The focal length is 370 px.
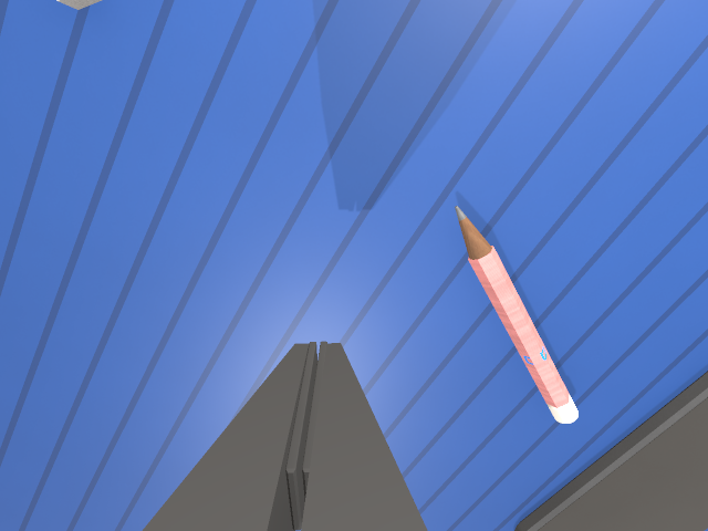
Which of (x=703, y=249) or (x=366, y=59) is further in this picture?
(x=703, y=249)

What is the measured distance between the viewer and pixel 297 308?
0.486 ft

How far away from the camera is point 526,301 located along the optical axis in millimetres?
146

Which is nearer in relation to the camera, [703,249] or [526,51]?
[526,51]

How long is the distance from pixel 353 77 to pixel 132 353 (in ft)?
0.458

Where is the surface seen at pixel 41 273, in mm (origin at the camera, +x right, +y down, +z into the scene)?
(-120, 3, 145)

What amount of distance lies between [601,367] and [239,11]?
0.191 metres

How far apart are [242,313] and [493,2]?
0.452ft

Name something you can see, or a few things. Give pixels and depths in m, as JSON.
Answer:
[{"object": "phone", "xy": [700, 450], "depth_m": 0.161}, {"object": "pencil", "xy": [517, 321], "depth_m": 0.138}]

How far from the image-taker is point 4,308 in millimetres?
150

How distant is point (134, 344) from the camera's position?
6.10 inches

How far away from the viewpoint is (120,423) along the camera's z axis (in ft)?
0.556

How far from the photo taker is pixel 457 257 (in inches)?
5.50

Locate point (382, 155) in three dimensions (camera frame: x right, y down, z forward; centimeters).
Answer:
(1.0, -3.8, 12.7)

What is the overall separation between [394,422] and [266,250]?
9.7 centimetres

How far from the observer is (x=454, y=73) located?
4.65 inches

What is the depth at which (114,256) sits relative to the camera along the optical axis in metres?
0.142

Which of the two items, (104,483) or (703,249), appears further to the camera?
(104,483)
